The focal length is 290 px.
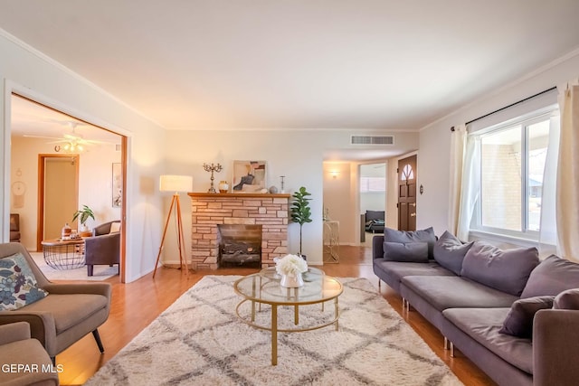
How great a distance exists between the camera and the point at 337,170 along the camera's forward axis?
7477mm

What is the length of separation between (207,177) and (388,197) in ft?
13.5

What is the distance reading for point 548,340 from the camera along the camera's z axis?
140cm

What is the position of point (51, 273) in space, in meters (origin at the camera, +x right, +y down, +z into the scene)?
(-3.80, 1.28, 4.59)

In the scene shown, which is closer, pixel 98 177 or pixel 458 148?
pixel 458 148

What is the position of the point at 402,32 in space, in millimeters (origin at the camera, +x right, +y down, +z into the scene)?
(859, -1222, 2199)

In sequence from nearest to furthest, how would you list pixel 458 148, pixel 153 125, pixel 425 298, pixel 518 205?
pixel 425 298 → pixel 518 205 → pixel 458 148 → pixel 153 125

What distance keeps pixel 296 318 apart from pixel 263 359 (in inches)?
24.5

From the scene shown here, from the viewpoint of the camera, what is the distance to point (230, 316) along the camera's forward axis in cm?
288

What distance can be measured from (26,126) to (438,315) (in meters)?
6.65

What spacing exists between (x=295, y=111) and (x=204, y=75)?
1571 millimetres

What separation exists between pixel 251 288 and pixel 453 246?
2.38 m

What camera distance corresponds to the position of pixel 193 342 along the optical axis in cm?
238

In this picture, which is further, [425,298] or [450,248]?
[450,248]

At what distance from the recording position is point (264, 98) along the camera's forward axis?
144 inches

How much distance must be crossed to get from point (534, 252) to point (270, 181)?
3.81 metres

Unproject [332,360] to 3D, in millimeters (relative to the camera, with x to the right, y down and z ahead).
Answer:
(316, 1233, 2123)

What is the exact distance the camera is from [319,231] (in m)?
5.33

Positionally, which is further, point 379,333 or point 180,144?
point 180,144

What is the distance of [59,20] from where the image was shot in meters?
2.08

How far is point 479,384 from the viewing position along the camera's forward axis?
1.91 metres

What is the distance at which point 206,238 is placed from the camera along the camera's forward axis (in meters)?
4.93

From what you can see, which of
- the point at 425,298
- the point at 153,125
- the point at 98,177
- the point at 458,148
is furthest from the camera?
the point at 98,177
